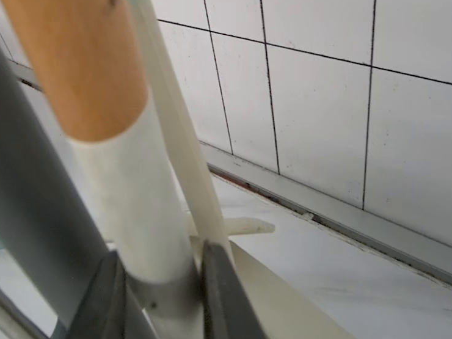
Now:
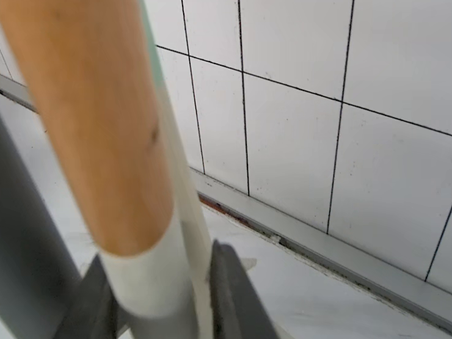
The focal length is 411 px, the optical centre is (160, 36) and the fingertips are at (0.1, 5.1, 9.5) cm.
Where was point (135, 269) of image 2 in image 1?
[106, 158]
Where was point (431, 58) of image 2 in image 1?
out of view
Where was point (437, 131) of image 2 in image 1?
out of view
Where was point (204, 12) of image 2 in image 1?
out of view
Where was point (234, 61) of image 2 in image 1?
[256, 32]
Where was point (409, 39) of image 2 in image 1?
out of view
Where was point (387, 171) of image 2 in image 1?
[424, 138]
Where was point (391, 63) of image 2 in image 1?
[422, 19]
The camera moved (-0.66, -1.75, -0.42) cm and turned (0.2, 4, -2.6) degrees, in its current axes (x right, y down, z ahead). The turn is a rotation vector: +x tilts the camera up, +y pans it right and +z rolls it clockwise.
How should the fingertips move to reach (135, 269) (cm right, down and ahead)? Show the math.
Match in image 1: (106, 158)
Lens distortion: small
Corrected for the turn = (106, 158) rotated by (-0.2, -4, 2.6) degrees = (71, 158)
Disparity in y = 158 - 269 = -111 px
Pixels from centre = 158 - 36 = 122 px
Depth = (focal length * move down - pixels from centre * move ahead) / disparity = (411 * (-1.75) - 122 * (-0.42)) / (-111) = (-719.25 - (-51.24)) / (-111) = -668.01 / (-111) = 6.0 cm
Right of the camera ≈ -0.4 cm
Down from the camera ≈ 3.2 cm
From the fingertips = (right, down, depth) - fingertips = (-0.4, 3.2, 6.0) - (0.1, 5.1, 9.5) = (-0.5, -1.9, -3.5) cm
Between the fingers? no
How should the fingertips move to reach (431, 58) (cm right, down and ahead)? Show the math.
Match in image 1: out of view, so can't triangulate
Depth by eye ≈ 23.8 cm
Right of the camera = (x - centre x) * depth / focal length = (431 - 160) * 23.8 / 411 = 15.7 cm
Down from the camera = (y - centre y) * depth / focal length = (58 - 36) * 23.8 / 411 = 1.3 cm
From the fingertips = (right, down, depth) - fingertips = (15.7, 1.3, 23.8) - (0.1, 5.1, 9.5) = (15.6, -3.8, 14.3) cm
Between the fingers? no
